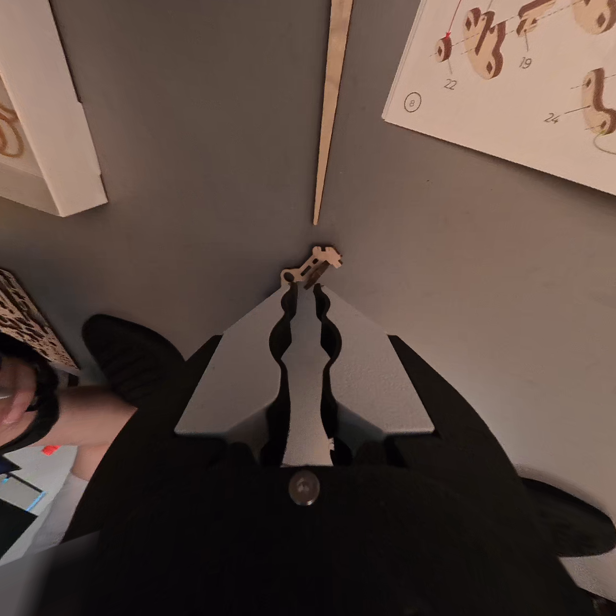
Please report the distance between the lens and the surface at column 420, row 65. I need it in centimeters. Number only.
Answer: 9.8
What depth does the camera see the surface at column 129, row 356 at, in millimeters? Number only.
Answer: 283
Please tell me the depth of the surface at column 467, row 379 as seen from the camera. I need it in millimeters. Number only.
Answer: 186
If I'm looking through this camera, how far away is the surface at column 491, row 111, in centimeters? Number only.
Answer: 9.9
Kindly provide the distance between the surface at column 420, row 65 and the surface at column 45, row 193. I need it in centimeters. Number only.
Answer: 22.5
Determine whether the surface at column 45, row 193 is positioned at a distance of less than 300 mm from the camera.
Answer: yes
